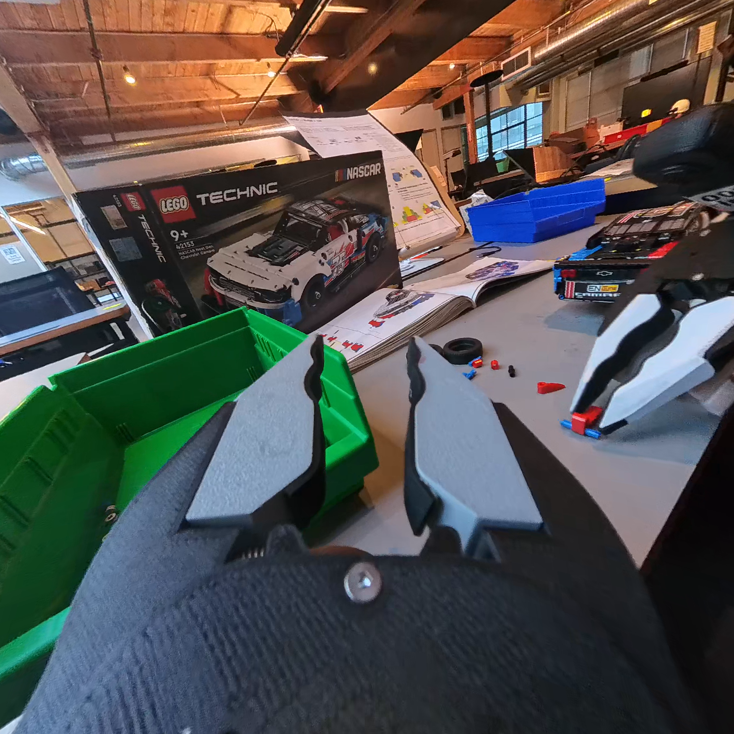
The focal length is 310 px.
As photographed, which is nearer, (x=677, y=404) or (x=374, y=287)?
(x=677, y=404)

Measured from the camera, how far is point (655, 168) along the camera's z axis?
0.592 feet

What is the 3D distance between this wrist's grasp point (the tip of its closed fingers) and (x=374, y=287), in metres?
0.485

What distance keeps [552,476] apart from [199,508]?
0.257 feet

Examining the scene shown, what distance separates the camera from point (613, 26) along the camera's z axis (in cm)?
495.9

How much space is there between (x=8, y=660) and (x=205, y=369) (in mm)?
296

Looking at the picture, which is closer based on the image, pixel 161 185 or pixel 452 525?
pixel 452 525

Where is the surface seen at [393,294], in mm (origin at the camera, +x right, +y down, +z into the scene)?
(48, -130, 551)

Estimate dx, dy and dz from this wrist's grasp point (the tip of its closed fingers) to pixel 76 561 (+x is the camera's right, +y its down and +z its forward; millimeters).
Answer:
(-193, 144, 53)

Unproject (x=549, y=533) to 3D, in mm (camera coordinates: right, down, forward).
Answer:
(36, 33, 60)

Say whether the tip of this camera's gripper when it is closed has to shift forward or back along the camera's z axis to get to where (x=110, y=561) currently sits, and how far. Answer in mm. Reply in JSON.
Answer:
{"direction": "back", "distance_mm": 96}

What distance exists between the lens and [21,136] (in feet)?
14.746

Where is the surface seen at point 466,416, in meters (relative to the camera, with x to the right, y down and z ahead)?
(0.028, 0.014, 0.088)

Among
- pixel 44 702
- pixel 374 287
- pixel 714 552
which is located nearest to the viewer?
pixel 44 702

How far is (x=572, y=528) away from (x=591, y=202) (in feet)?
3.356

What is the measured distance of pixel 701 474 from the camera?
0.182m

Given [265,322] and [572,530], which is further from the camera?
[265,322]

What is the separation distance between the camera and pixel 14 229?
4.767 m

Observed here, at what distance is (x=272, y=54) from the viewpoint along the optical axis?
4708 millimetres

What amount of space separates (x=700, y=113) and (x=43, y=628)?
0.392 meters

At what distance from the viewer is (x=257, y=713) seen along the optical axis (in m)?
0.038

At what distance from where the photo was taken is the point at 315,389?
4.34 inches

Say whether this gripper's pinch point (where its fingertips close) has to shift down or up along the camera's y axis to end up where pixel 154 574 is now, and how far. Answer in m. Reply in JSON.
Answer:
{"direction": "down", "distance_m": 0.051}

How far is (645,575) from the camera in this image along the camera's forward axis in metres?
0.143

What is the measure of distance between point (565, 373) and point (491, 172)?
182.23 inches

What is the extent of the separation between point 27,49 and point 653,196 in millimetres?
6126

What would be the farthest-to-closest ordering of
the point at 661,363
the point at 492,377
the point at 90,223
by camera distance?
the point at 90,223 → the point at 492,377 → the point at 661,363
